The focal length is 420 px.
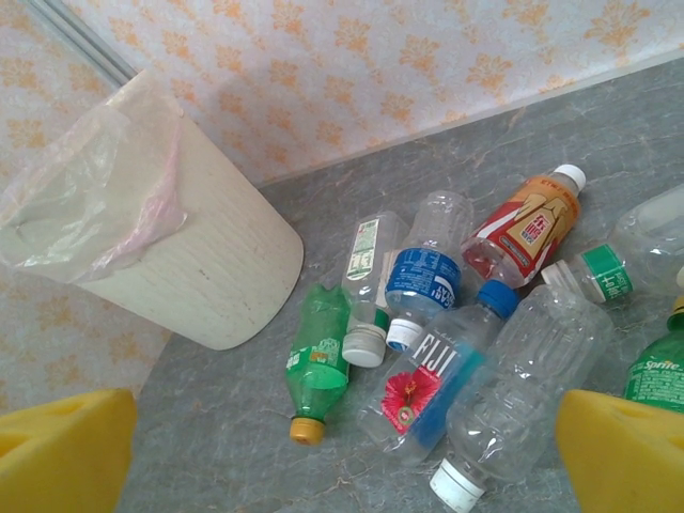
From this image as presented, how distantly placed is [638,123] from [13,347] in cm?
84.4

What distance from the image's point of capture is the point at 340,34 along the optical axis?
22.41 inches

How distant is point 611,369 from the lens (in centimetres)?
29.2

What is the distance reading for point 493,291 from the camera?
0.337 m

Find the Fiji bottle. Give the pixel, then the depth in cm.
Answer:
[428, 374], 31.6 cm

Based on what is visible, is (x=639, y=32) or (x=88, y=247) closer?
(x=88, y=247)

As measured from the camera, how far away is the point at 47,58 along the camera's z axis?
2.226 ft

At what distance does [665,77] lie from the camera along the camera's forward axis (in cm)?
41.3

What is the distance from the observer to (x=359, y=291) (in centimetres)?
41.6

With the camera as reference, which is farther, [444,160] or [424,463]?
[444,160]

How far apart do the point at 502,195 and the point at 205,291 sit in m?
0.356

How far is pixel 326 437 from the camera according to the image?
1.314 feet

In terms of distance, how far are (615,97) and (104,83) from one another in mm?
792

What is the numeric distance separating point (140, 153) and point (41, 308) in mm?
404

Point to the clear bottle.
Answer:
[524, 369]

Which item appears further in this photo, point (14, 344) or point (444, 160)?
point (14, 344)

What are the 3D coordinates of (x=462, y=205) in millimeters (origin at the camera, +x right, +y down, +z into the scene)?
(113, -46, 407)

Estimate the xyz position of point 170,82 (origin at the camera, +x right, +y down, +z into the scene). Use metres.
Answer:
(-0.319, -0.309, 0.753)

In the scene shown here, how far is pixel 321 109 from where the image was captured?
689 millimetres
